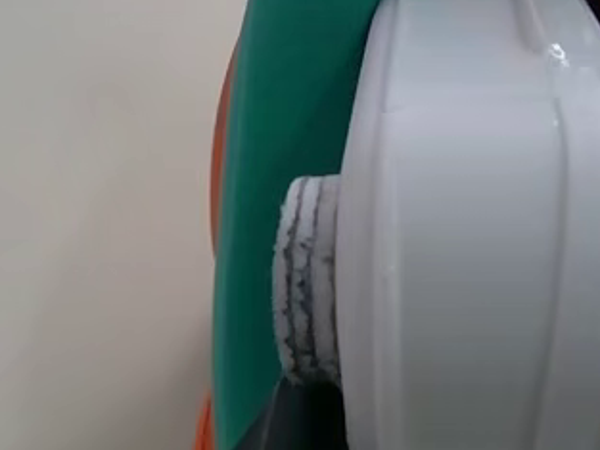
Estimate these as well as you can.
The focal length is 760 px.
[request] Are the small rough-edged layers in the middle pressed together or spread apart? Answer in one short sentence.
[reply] The layers are pressed together.
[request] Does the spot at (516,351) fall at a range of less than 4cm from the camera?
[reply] No.
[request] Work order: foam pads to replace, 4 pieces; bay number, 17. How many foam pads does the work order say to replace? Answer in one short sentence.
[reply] The work order says to replace 4 pieces.
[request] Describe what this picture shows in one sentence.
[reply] A close-up shows a large, smooth white object on the right with a small stack of rough white layers beside it, in front of a green piece with some orange behind it and a pale beige background.
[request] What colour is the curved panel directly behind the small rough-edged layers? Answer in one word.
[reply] Green
